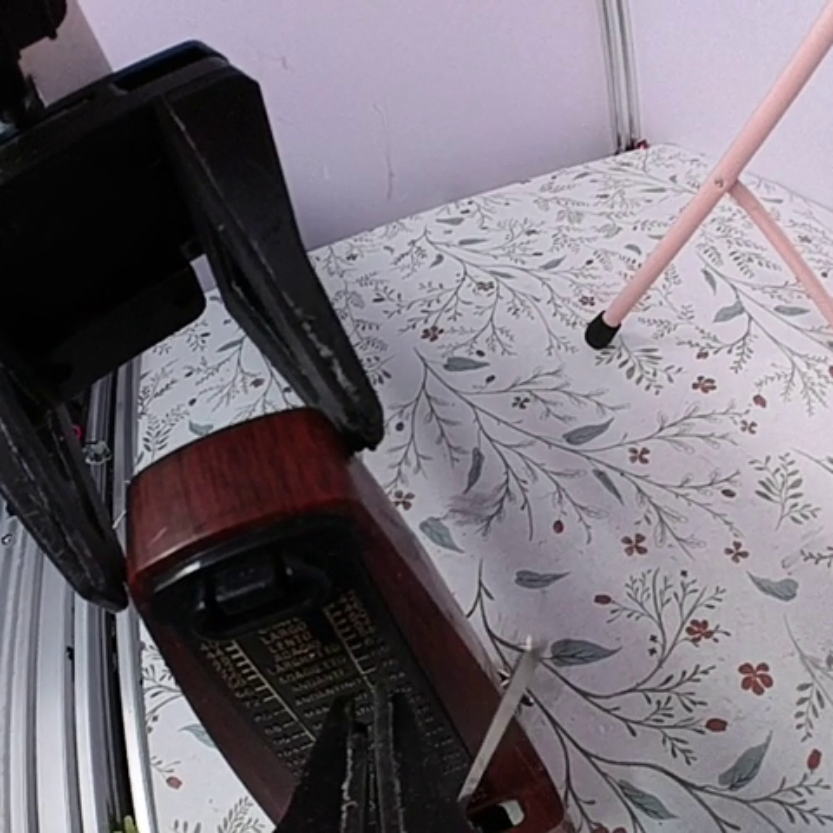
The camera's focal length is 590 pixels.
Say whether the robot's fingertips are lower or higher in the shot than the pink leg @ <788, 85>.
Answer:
lower
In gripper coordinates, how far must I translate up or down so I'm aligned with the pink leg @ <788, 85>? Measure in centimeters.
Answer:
up: 14.2
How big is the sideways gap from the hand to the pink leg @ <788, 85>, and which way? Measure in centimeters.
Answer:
right: 20.0
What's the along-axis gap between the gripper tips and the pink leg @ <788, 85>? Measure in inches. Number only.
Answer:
7.1
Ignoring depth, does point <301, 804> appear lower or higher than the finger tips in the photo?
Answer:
lower
